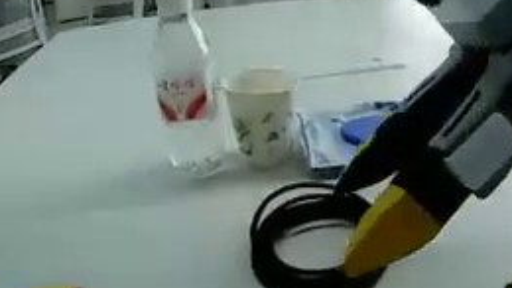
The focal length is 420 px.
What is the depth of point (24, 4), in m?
2.339
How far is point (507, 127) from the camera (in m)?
0.160
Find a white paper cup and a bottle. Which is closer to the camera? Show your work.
White paper cup: at (262, 150), depth ≈ 39.2 cm
Bottle: at (178, 62), depth ≈ 34.3 cm
Depths: 34.3 < 39.2
Answer: bottle
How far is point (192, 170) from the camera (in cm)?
38.8
